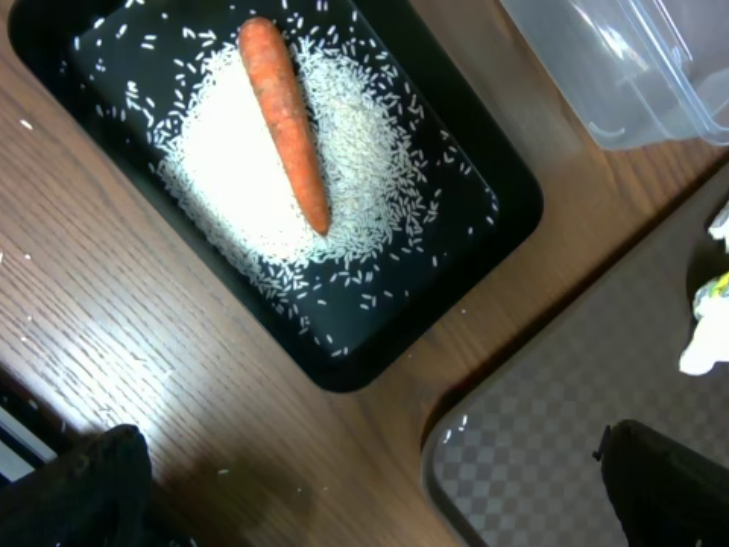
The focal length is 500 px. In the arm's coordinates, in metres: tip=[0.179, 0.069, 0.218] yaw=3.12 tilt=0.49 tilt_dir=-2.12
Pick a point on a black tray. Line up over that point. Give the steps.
Black tray: pixel (495, 192)
Going straight down, the gripper lands at: (279, 314)
Error right in the picture ≈ 0.146 m
Error up in the picture ≈ 0.083 m
Picture right, in the arm's axes = (cos(yaw), sin(yaw)) = (cos(3.12), sin(3.12)) = (-1.000, 0.022)
Picture up, in the arm's axes = (-sin(yaw), cos(yaw)) = (-0.022, -1.000)
Move = error right * picture right + error up * picture up = 0.146 * (-1.000, 0.022) + 0.083 * (-0.022, -1.000) = (-0.148, -0.080) m
New position = tip + move = (0.179, 0.069) + (-0.148, -0.080) = (0.031, -0.011) m
Length of the move = sqrt((-0.148)^2 + (-0.080)^2) = 0.168 m
Lined up before moving (within 0.02 m)? 0.168 >= 0.02, so no
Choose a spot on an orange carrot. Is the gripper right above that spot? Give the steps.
Orange carrot: pixel (266, 58)
Going straight down, the gripper lands at: (279, 314)
Error right in the picture ≈ -0.010 m
Error up in the picture ≈ 0.150 m
Picture right, in the arm's axes = (cos(yaw), sin(yaw)) = (cos(3.12), sin(3.12)) = (-1.000, 0.022)
Picture up, in the arm's axes = (-sin(yaw), cos(yaw)) = (-0.022, -1.000)
Move = error right * picture right + error up * picture up = -0.010 * (-1.000, 0.022) + 0.150 * (-0.022, -1.000) = (0.007, -0.150) m
New position = tip + move = (0.179, 0.069) + (0.007, -0.150) = (0.186, -0.081) m
Length of the move = sqrt(0.007^2 + (-0.150)^2) = 0.150 m
Lined up (within 0.02 m)? 0.150 >= 0.02, so no
